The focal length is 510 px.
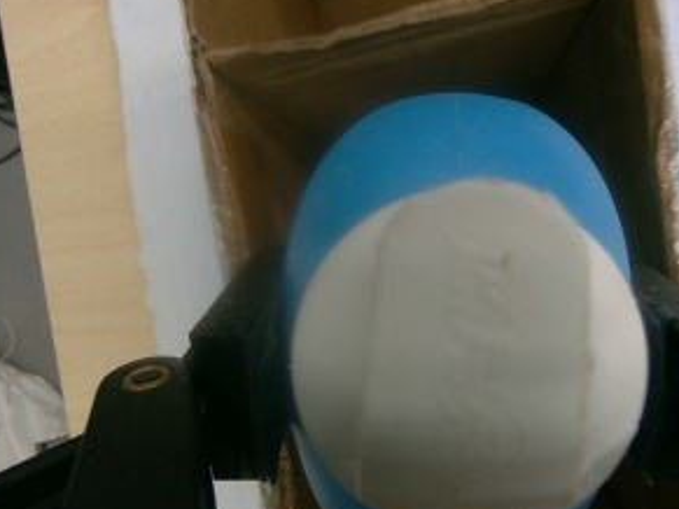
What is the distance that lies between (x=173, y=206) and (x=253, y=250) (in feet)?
0.687

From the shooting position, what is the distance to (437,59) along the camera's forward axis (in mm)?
132

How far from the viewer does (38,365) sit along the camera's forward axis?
112.4cm

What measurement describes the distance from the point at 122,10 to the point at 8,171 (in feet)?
3.273

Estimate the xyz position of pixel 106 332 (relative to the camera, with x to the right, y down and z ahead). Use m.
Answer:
(-0.146, 0.050, 0.334)

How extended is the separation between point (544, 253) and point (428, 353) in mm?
20

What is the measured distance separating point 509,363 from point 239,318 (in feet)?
0.131

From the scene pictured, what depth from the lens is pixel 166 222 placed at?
0.313 m

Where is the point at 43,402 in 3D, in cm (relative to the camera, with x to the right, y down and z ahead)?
(-60.5, 30.5, 109.4)

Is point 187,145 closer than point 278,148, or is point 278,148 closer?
point 278,148

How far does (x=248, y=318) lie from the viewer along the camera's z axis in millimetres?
78

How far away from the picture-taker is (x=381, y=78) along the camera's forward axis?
5.46 inches

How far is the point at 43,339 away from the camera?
1.122 m

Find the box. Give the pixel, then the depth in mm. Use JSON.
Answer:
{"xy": [386, 64], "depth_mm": 131}

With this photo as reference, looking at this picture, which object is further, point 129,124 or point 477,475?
point 129,124

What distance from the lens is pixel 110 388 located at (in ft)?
0.238

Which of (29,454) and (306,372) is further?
(29,454)

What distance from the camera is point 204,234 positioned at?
0.306 meters

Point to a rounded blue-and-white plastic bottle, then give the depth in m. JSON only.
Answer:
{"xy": [463, 370], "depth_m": 0.063}
